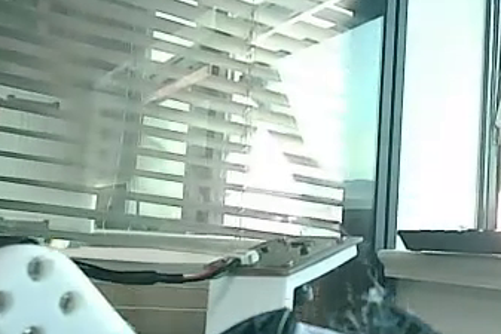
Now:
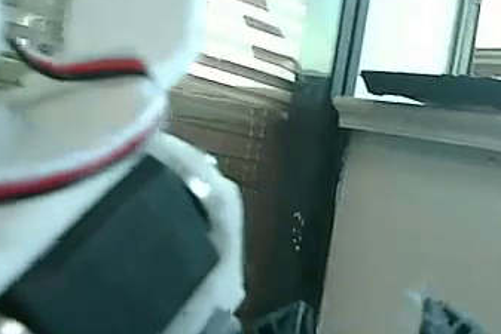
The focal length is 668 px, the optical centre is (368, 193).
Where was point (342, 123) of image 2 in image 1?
[388, 273]
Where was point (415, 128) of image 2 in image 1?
[451, 275]
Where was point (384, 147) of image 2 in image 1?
[427, 291]
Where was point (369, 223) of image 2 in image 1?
out of view
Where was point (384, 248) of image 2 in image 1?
out of view
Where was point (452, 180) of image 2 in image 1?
[490, 318]
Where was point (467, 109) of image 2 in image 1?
[492, 257]
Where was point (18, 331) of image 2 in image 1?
out of view
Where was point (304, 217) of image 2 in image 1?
out of view
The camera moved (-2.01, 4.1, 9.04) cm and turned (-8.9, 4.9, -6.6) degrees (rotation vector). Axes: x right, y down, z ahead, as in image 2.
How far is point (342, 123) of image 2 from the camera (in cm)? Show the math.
Match in image 1: (388, 273)
Lens distortion: small
With the camera's turn undone = (388, 273) rotated by (8.9, -4.9, 6.6) degrees = (328, 168)
Shift in y = 168 - 123 = 45 px
Pixels from centre = 168 - 193 = -25 px
Depth = (focal length * move down - pixels from centre * move ahead) / shift = (668 * 4.1 - (-25) * 9.04) / 45 = (2738.8 - (-226)) / 45 = 2964.8 / 45 = 65.9 cm
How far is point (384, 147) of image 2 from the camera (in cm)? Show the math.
Match in image 1: (427, 291)
Lens distortion: small
With the camera's turn undone = (427, 291) rotated by (8.9, -4.9, 6.6) degrees = (364, 189)
Shift in y = 189 - 147 = 42 px
Pixels from centre = 189 - 193 = -4 px
Depth = (focal length * move down - pixels from centre * move ahead) / shift = (668 * 4.1 - (-4) * 9.04) / 42 = (2738.8 - (-36.16)) / 42 = 2774.96 / 42 = 66.1 cm
